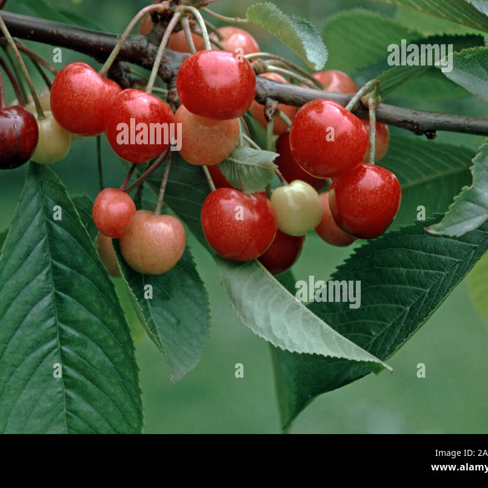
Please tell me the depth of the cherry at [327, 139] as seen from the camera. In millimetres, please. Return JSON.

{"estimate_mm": 276}

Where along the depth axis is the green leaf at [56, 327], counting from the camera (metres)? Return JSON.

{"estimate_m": 0.290}

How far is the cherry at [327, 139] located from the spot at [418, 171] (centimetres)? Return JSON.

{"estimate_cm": 8.2}

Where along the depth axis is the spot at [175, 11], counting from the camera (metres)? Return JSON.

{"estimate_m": 0.304}

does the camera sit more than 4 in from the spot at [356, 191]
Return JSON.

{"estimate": true}

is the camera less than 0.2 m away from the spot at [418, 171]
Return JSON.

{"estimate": false}

